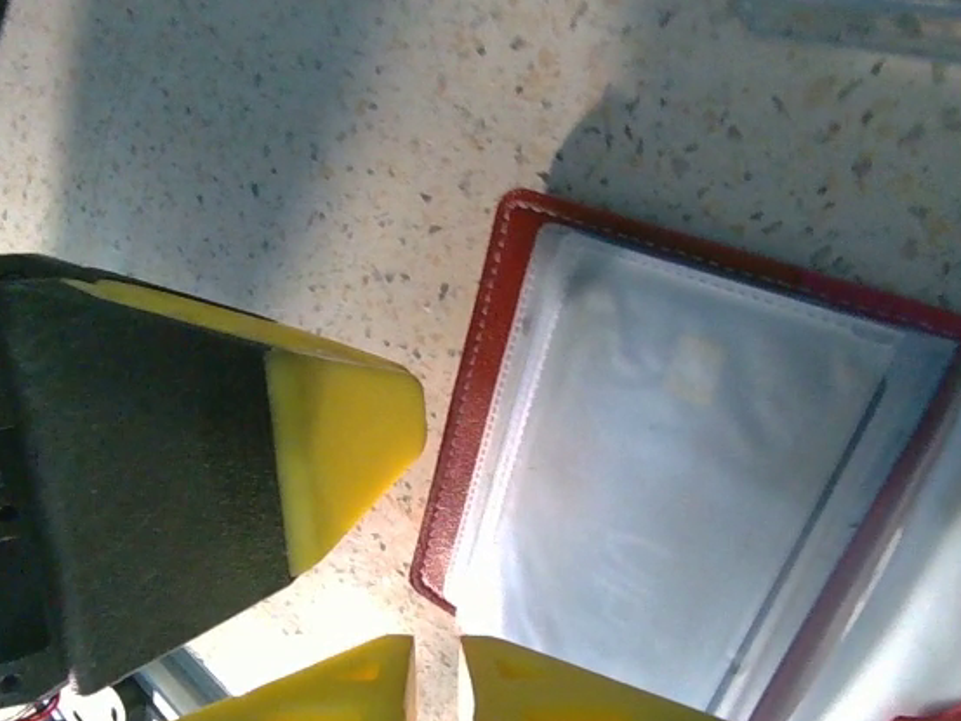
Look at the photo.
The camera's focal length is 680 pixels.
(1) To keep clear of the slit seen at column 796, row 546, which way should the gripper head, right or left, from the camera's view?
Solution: Left
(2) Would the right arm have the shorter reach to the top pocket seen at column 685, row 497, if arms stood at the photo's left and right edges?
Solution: Yes
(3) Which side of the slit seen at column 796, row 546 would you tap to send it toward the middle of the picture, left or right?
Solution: Right
